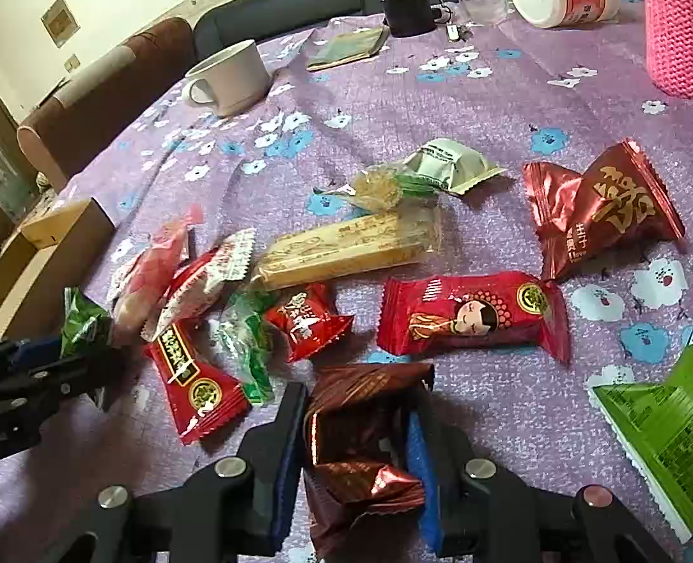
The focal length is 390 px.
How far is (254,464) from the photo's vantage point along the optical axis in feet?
0.26

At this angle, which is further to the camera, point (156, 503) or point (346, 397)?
point (346, 397)

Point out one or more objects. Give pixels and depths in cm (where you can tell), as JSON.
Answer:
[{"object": "pink knitted bottle cover", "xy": [689, 29]}, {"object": "dark brown foil packet", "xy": [363, 450], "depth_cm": 10.1}]

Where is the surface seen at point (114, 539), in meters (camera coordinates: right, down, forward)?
(-0.042, 0.046, 0.050)

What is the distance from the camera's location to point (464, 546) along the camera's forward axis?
2.41 inches

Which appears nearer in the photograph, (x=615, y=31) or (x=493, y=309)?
(x=493, y=309)

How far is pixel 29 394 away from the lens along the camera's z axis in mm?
120

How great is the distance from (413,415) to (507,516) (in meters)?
0.04

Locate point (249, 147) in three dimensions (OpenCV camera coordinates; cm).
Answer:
(-7.8, -10.8, 29.7)

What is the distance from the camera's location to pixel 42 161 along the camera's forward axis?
107.8 centimetres

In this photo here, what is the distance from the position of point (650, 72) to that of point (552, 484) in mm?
293

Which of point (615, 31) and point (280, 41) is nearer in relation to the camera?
point (615, 31)

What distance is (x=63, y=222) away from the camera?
1.046 feet

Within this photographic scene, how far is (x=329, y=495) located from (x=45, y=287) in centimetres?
27.2

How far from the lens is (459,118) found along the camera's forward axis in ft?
0.75

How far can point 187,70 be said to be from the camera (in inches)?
61.49

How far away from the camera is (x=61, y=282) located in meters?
0.25

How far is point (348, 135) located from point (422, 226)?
0.12 m
